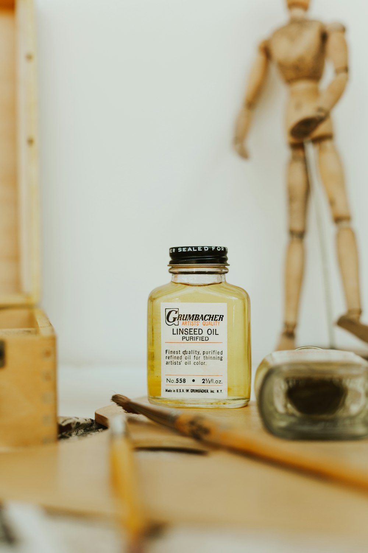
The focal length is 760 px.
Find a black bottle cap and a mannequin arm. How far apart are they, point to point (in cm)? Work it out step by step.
Black bottle cap: at (198, 255), depth ~ 43.3 cm
Mannequin arm: at (251, 99), depth ~ 62.4 cm
Difference in the image plane ~ 14.1 cm
Depth difference = 62.4 - 43.3 = 19.1 cm
Straight-line distance = sqrt(difference in the image plane**2 + depth difference**2) = sqrt(14.1**2 + 19.1**2) = 23.7 cm
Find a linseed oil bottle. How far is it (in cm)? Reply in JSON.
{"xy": [199, 333], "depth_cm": 43.0}
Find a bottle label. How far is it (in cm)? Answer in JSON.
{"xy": [194, 350], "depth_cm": 43.1}
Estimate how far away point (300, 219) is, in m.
0.612
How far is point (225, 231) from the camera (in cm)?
65.1
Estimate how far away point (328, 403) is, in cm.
36.3
